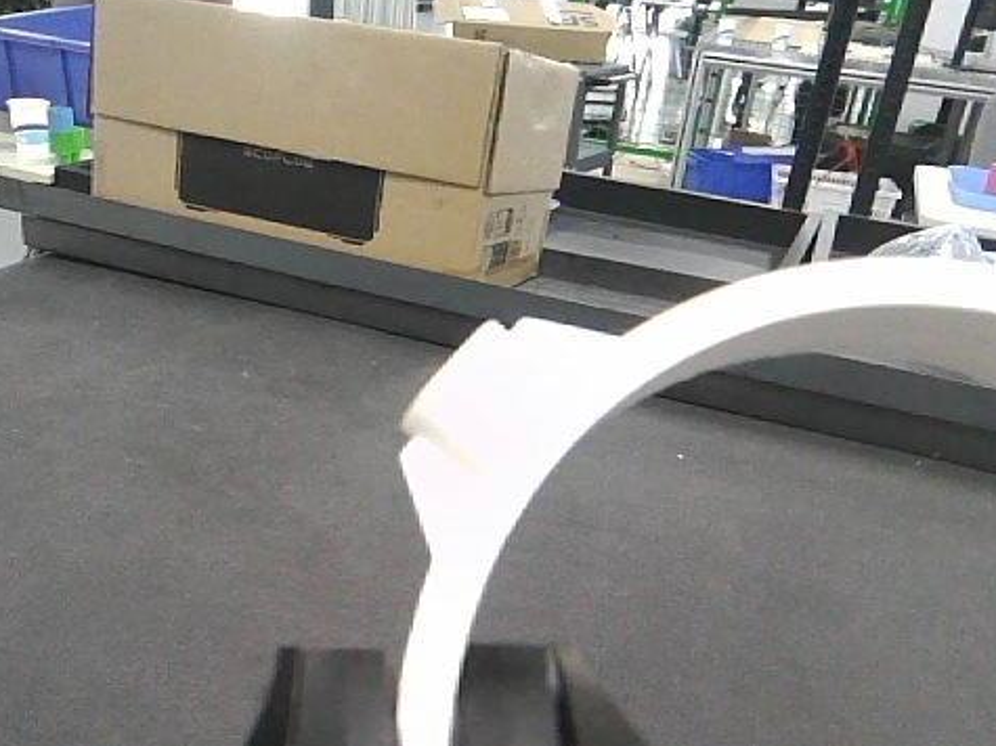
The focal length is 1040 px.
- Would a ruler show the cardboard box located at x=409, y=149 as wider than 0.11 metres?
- yes
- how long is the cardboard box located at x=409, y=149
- around 0.52 metres
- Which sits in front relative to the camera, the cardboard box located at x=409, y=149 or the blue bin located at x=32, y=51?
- That would be the cardboard box.
